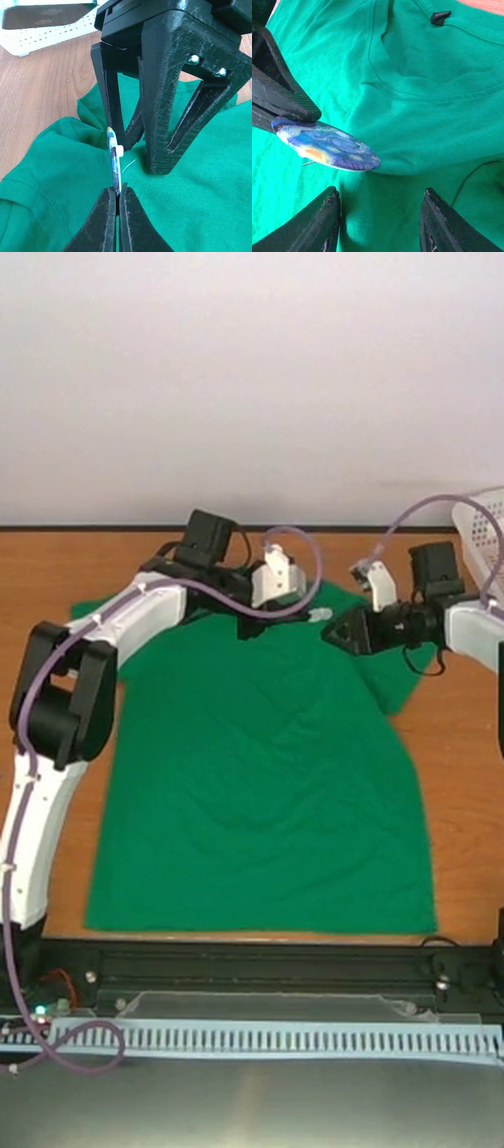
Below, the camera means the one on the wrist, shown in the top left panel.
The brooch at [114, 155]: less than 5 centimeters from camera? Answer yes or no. no
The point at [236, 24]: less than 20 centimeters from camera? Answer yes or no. yes
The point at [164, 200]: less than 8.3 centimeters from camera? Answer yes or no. no
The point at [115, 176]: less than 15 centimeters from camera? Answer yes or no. yes
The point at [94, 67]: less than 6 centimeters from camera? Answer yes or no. no
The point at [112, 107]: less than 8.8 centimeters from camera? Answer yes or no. no
